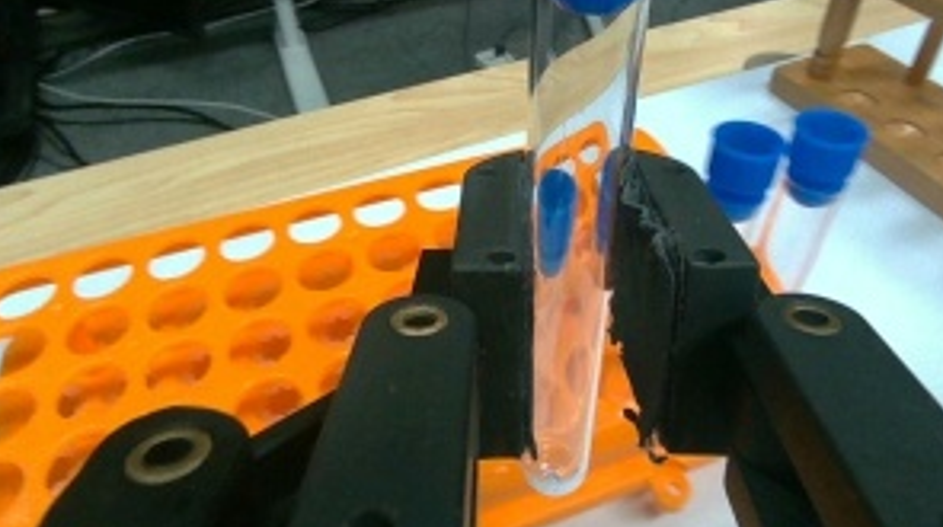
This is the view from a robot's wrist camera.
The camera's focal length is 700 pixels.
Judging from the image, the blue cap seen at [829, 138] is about 2.2 centimeters long.
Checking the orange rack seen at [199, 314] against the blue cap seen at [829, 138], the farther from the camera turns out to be the orange rack.
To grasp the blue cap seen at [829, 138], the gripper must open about 1.5 centimeters.
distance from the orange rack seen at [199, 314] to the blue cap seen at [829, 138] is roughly 18.6 centimeters
